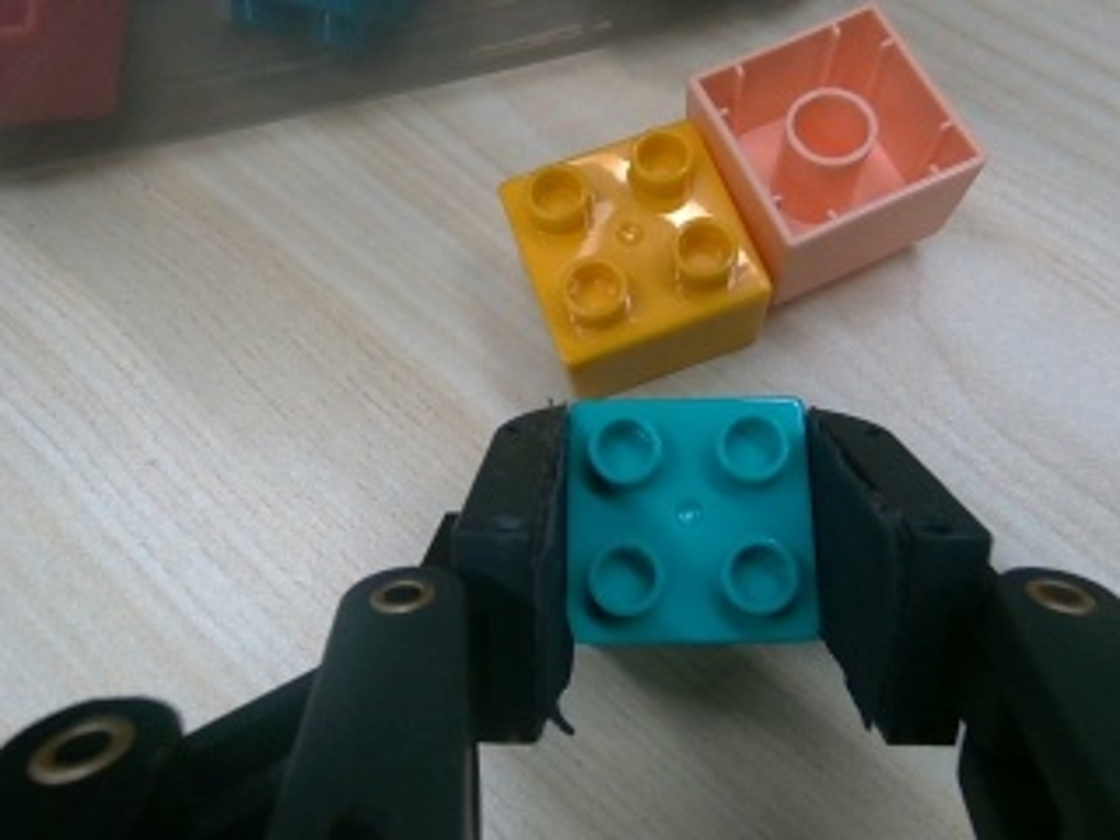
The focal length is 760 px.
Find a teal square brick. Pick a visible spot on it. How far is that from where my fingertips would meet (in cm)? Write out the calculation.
Where the fingertips would meet: pixel (681, 464), depth ≈ 11.2 cm
Teal square brick: pixel (687, 467), depth ≈ 8.8 cm
Ahead = object depth - fingertip depth = 8.8 - 11.2 = -2.4 cm
Right of the fingertips ≈ -0.1 cm
Down from the fingertips ≈ -0.1 cm
Total distance = sqrt(ahead^2 + right^2 + down^2) = sqrt((-2.4)^2 + (-0.1)^2 + (-0.1)^2) = 2.4 cm
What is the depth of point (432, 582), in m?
0.070
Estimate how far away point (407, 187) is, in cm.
13.7
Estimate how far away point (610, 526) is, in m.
0.087
